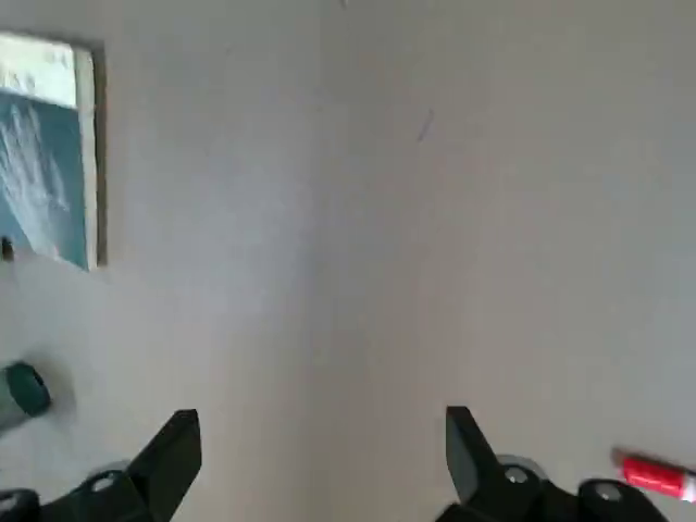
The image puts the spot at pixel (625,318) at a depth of 25.5cm.
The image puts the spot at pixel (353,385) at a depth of 34.6cm.
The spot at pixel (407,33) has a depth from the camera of 26.6cm.
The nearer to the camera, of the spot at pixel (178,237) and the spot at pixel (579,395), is the spot at pixel (579,395).
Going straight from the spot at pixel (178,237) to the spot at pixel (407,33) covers 25.7cm.
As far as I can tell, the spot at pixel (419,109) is 27.5cm from the camera.
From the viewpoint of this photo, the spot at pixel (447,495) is 33.6cm away.
